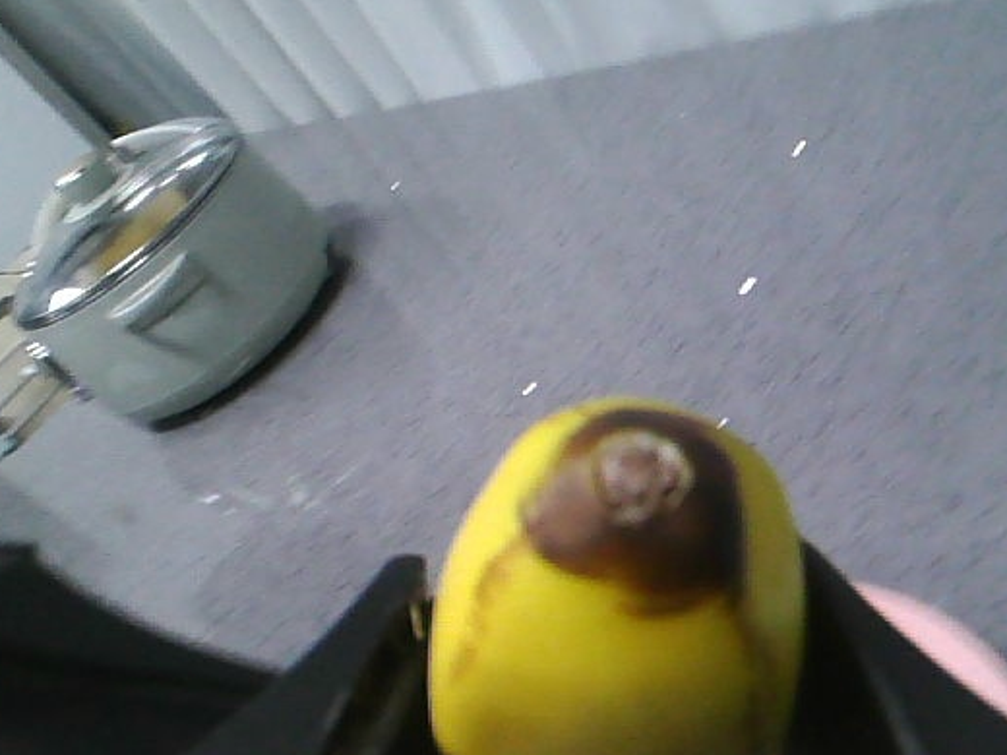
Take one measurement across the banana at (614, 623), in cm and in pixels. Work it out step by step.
Actual size ≈ 3.3 cm
Edges: (432, 623), (802, 623)
Size in pixels = 802 − 432 = 370 px
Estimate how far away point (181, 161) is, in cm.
89.6
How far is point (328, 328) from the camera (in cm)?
80.1
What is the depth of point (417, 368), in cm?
68.2
